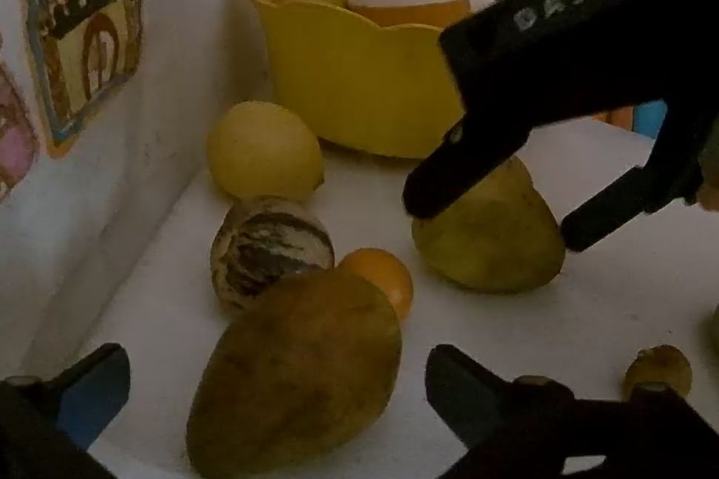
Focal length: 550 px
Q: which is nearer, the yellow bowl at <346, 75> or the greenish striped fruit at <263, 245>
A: the greenish striped fruit
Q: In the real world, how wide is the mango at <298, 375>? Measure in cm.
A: about 6 centimeters
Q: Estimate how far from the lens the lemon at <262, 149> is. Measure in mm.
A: about 272 millimeters
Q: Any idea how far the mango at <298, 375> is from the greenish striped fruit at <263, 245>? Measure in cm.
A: about 6 centimeters
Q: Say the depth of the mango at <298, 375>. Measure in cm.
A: about 14 centimeters
